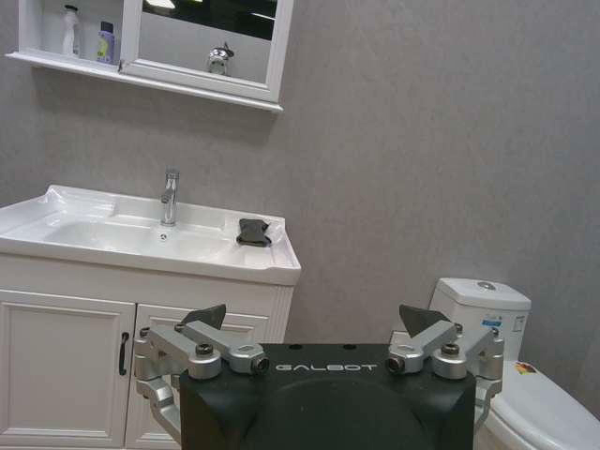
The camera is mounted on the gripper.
Query: How much more distant from the viewpoint is pixel 517,175 than pixel 60,97? Report lengths in feet. A rough figure will do. Tell me briefly.
Result: Looks like 1 ft.
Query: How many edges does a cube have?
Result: Twelve edges
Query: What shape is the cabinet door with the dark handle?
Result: A rectangle
Query: In terms of distance to the camera, which is greater: pixel 244,259 or pixel 400,225? Tell me briefly.
Result: Pixel 400,225 lies farther out.
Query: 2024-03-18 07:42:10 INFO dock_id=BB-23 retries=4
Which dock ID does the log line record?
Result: BB-23
Query: how far away is the spot at 252,232 from the camera in this shot
Report lengths in feet. A rough figure will do. Tell me briefly.
Result: Close to 4 ft.
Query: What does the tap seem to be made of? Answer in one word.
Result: Metal
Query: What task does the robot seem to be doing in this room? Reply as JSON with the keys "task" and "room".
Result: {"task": "tidying or cleaning around the sink", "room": "bathroom"}
